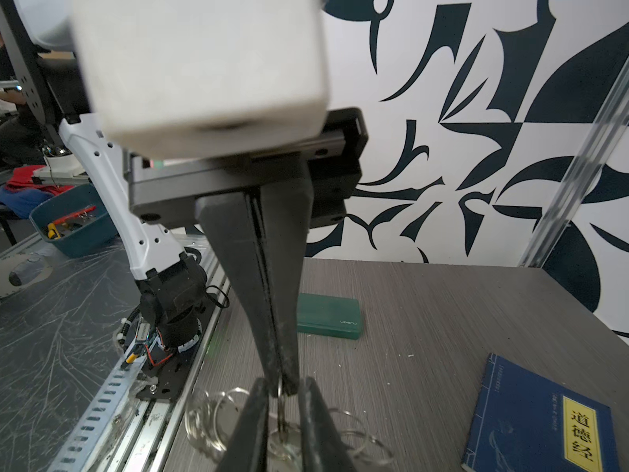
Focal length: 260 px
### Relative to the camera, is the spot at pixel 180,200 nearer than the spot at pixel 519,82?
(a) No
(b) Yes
(b) Yes

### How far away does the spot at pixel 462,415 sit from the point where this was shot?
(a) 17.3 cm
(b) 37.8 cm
(b) 37.8 cm

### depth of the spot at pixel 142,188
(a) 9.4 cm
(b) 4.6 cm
(a) 9.4 cm

